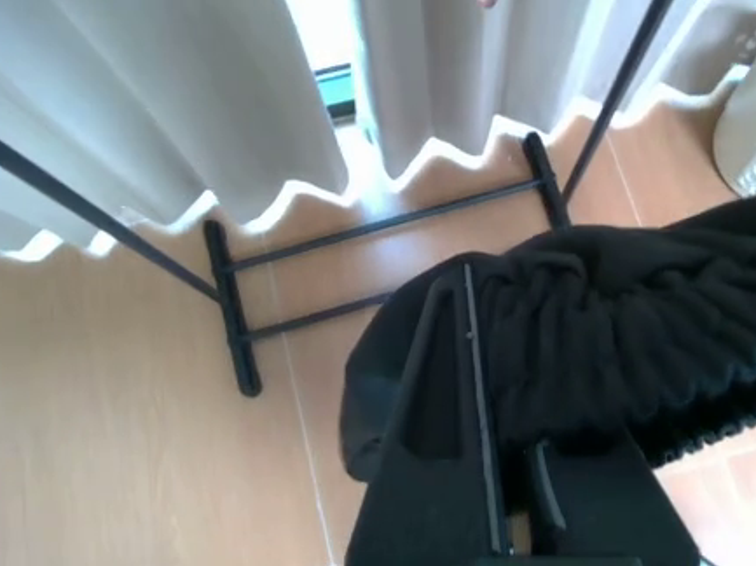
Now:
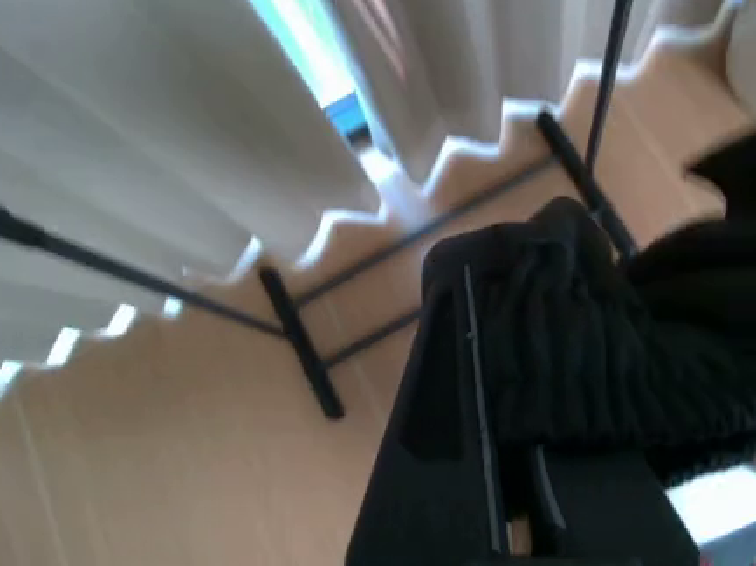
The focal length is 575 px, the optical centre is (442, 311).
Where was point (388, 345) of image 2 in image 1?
[328, 328]
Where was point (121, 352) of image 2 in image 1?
[31, 278]
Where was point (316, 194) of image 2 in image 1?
[284, 163]
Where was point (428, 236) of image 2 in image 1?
[392, 229]
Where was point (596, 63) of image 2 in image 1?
[594, 104]
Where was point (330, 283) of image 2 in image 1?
[277, 254]
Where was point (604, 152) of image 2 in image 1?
[583, 188]
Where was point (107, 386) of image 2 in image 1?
[7, 311]
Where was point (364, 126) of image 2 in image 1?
[350, 105]
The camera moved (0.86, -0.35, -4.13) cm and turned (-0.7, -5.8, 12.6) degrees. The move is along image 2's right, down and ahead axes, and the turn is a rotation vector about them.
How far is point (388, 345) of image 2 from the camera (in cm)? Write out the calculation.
In image 1: (328, 328)
Lens distortion: small
With the camera's turn undone = (328, 328) rotated by (0.7, 5.8, -12.6) degrees = (393, 339)
Disparity in y = 339 − 345 = -6 px, too small to triangulate
Depth by eye ≈ 130.2 cm
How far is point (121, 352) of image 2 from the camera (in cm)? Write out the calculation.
In image 1: (31, 278)
Lens distortion: small
With the camera's turn undone = (31, 278) rotated by (0.7, 5.8, -12.6) degrees = (115, 352)
Disparity in x = 115 − 121 = -6 px, too small to triangulate
Depth by eye ≈ 140.3 cm
